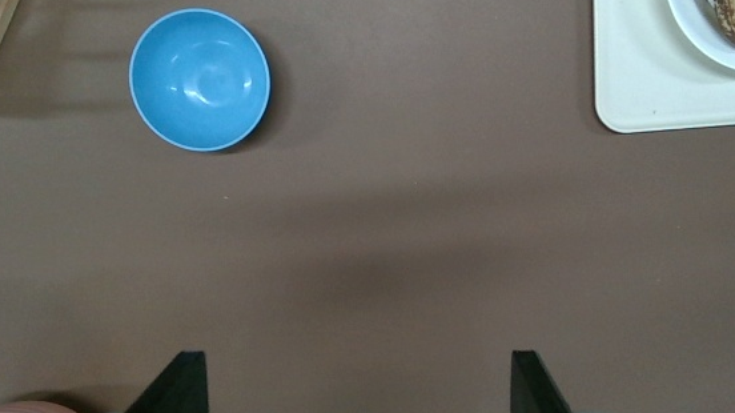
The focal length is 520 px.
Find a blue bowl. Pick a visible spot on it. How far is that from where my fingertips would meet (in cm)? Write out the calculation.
Where the fingertips would meet: at (360, 362), depth ≈ 16.4 cm
Blue bowl: at (197, 68), depth ≈ 52.4 cm
Ahead = object depth − fingertip depth = 52.4 − 16.4 = 36.0 cm
Right of the fingertips ≈ -18.9 cm
Down from the fingertips ≈ -16.3 cm
Distance = √(ahead² + right² + down²) = √(36.0² + (-18.9)² + (-16.3)²) = 43.8 cm
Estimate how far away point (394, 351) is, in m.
0.585
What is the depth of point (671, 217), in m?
0.562
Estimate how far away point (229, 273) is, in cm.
57.1
